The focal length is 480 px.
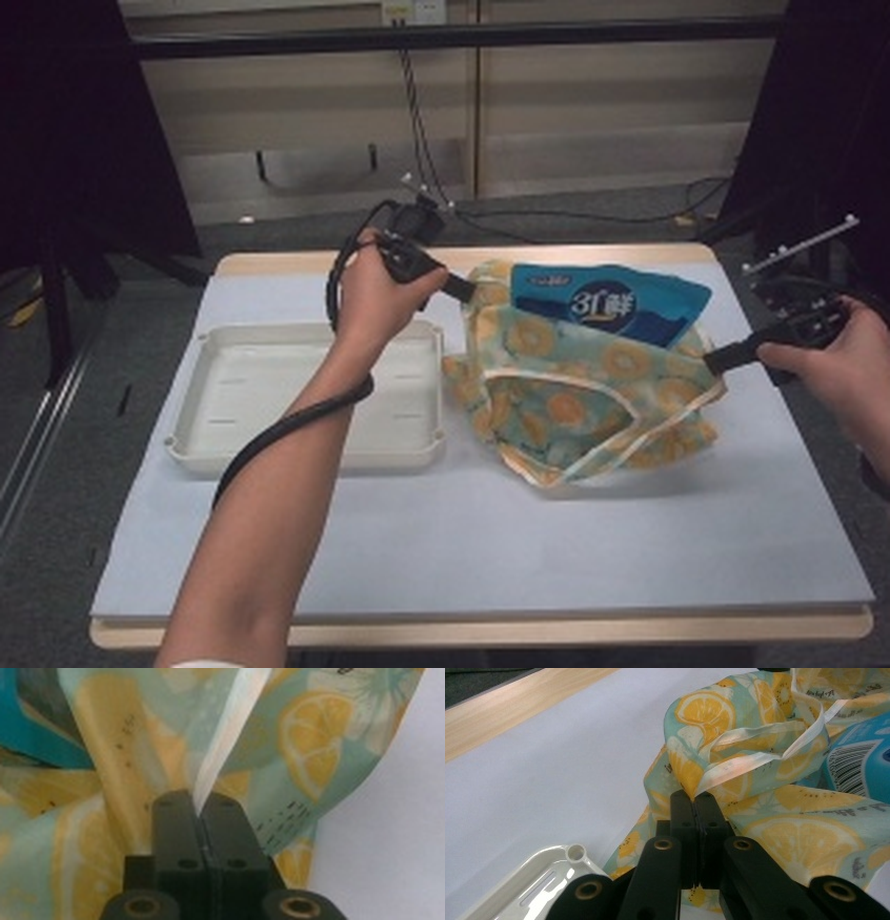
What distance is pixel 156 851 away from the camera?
8.6 centimetres

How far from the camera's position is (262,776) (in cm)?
14.9

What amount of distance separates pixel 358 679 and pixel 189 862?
0.097 meters

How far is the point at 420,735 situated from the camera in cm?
24.9

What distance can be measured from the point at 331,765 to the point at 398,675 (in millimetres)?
34

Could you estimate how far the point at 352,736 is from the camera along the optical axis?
0.153 meters

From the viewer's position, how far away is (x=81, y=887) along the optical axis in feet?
0.381

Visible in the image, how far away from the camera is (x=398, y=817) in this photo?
241mm

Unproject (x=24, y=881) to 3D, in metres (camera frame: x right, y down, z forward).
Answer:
(-0.049, 0.022, 0.112)

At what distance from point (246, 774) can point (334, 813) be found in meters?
0.106

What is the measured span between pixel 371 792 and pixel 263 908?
0.609 ft

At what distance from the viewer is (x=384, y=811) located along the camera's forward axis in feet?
0.795

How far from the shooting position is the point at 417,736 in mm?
249

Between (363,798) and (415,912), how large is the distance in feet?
0.187

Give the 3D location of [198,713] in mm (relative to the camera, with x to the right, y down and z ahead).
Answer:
(-7, -21, 125)

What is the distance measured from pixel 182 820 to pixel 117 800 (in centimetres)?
2.4

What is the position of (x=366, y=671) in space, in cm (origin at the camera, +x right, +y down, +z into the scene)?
(4.3, -3.8, 15.5)

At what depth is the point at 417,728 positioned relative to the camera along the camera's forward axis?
0.250 m
